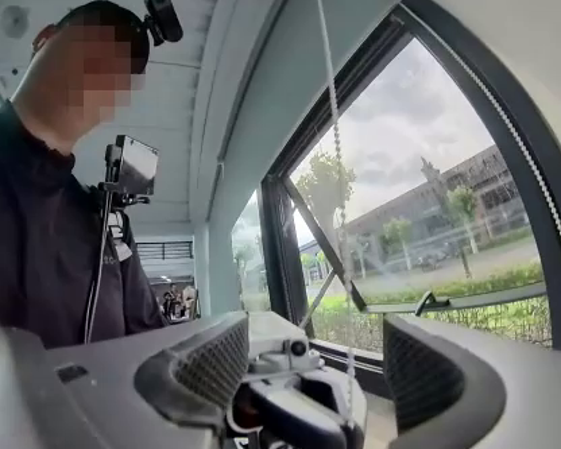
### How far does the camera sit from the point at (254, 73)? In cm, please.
The point at (254, 73) lies at roughly 108.1 cm from the camera.

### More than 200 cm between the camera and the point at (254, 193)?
No

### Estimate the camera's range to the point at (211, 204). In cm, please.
Along the camera's viewing axis, the point at (211, 204) is 279.5 cm out.

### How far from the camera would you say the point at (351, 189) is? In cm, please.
The depth of the point at (351, 189) is 69.4 cm.

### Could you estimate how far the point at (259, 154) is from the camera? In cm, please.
The camera is separated from the point at (259, 154) by 97.3 cm.

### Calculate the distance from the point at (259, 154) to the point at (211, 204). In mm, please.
The point at (259, 154) and the point at (211, 204) are 2014 mm apart.

